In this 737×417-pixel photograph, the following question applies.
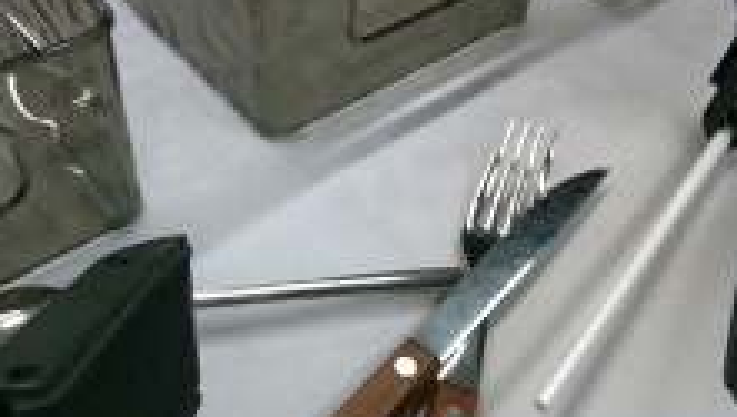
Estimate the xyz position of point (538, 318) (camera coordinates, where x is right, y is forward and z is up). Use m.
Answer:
(0.056, 0.232, -0.036)

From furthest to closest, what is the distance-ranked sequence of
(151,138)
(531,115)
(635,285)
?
1. (531,115)
2. (151,138)
3. (635,285)

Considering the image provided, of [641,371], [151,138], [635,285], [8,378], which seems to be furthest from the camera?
[151,138]

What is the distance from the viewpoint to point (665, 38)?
342 millimetres

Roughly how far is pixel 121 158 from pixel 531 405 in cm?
14.4

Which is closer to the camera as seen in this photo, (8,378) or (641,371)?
(8,378)

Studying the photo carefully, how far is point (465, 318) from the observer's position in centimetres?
22.2

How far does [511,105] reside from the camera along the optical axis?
0.985 ft

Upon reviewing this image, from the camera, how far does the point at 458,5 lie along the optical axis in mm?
294

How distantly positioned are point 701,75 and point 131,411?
316 mm

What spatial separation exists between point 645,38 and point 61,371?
332mm

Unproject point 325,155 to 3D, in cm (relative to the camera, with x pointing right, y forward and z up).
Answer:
(-1.6, 27.3, 2.0)

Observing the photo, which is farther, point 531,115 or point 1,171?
point 531,115

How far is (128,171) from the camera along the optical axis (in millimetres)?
230

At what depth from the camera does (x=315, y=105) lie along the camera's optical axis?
0.274 meters

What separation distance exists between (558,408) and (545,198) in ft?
0.255

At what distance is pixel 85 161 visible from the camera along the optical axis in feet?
0.701

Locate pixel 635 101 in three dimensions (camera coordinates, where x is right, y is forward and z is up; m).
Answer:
(0.116, 0.309, 0.046)

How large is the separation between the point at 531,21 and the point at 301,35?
0.465ft

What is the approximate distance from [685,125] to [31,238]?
25.3 cm

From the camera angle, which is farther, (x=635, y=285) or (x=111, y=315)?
(x=635, y=285)

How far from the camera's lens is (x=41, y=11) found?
0.235m

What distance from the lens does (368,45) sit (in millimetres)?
271
